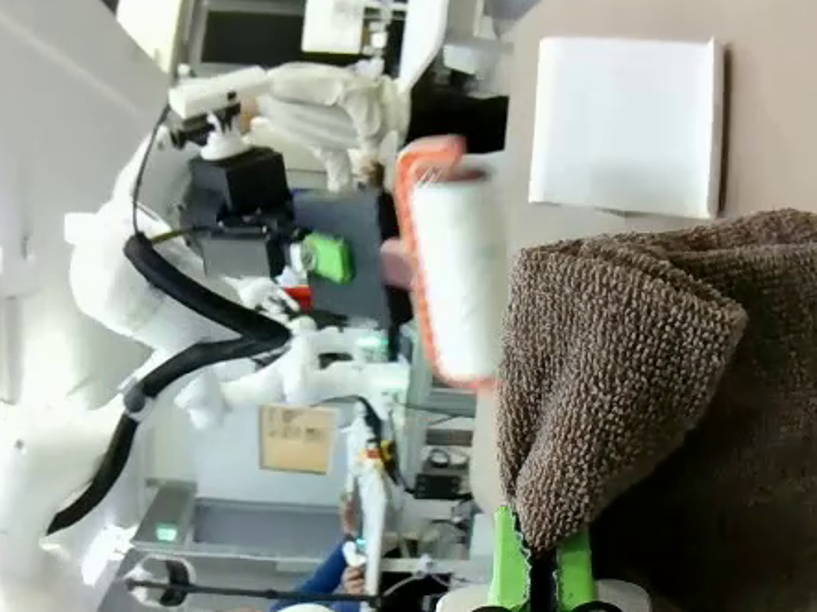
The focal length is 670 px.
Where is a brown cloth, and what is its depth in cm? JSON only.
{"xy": [753, 394], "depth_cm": 11.9}
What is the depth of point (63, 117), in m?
3.236
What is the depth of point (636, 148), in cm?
35.9
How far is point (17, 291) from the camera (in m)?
2.951
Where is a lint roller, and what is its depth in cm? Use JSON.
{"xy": [448, 204], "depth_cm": 28.7}
